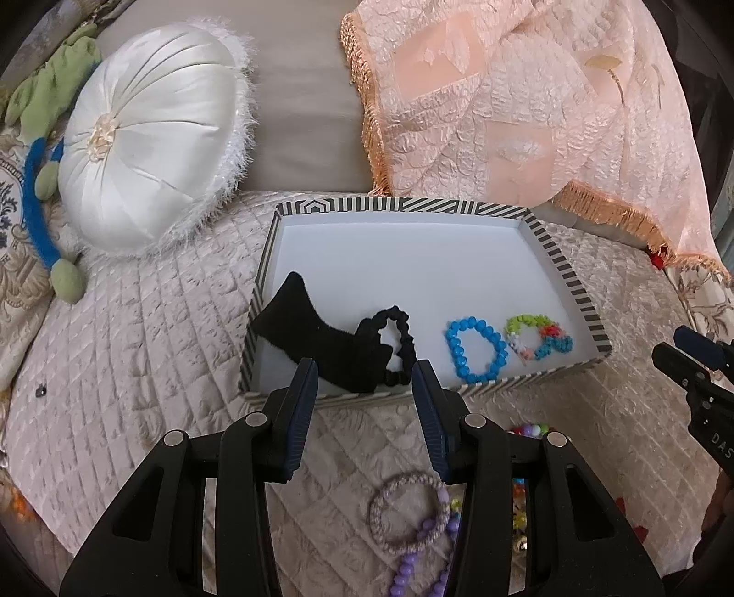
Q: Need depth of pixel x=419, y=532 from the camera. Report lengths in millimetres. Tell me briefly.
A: Looking through the camera, pixel x=419, y=532 is about 139 mm away.
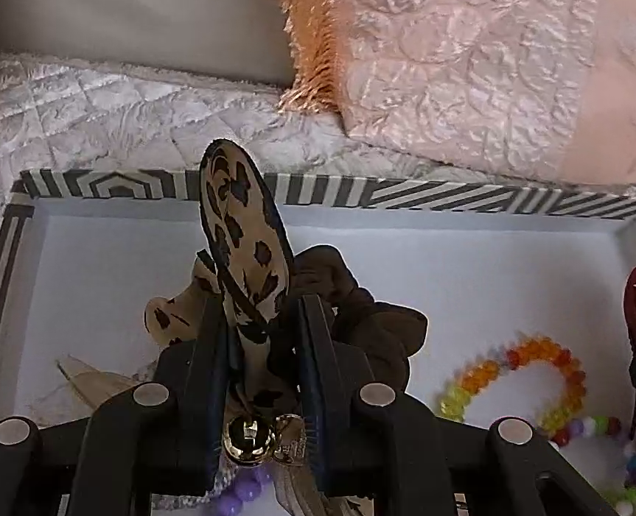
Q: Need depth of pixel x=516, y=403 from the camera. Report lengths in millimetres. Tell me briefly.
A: Looking through the camera, pixel x=516, y=403 is about 182 mm away.
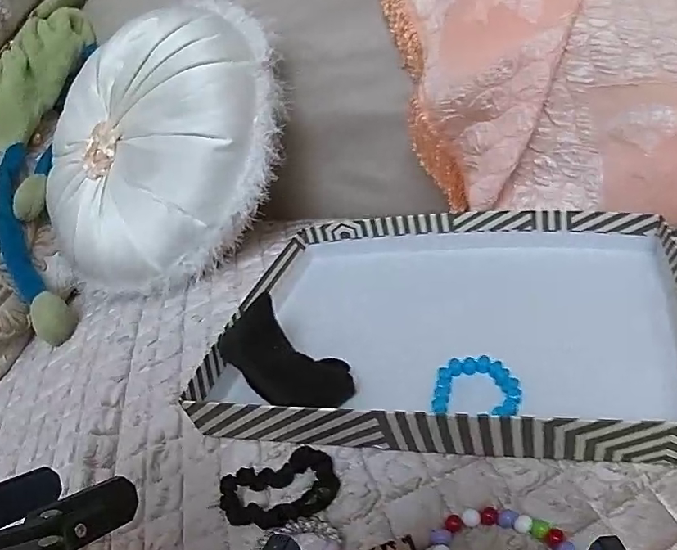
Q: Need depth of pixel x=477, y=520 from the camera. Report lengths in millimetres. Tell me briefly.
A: Looking through the camera, pixel x=477, y=520 is about 218 mm away.
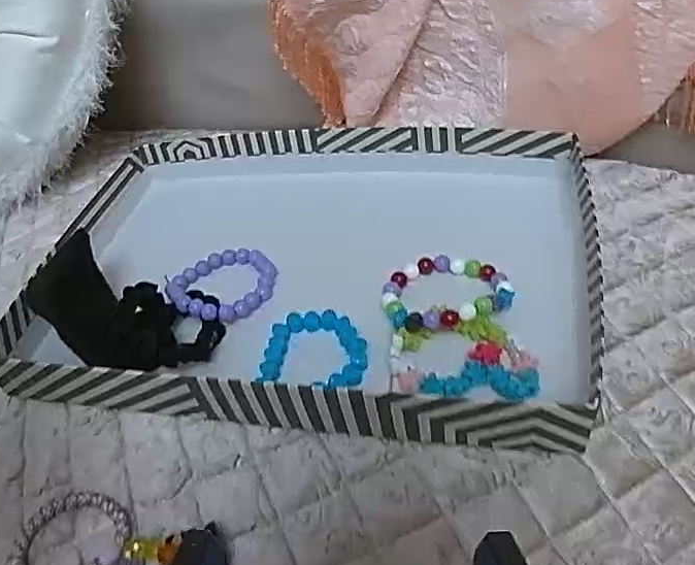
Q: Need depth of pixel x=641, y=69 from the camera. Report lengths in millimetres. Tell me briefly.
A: Looking through the camera, pixel x=641, y=69 is about 368 mm away.
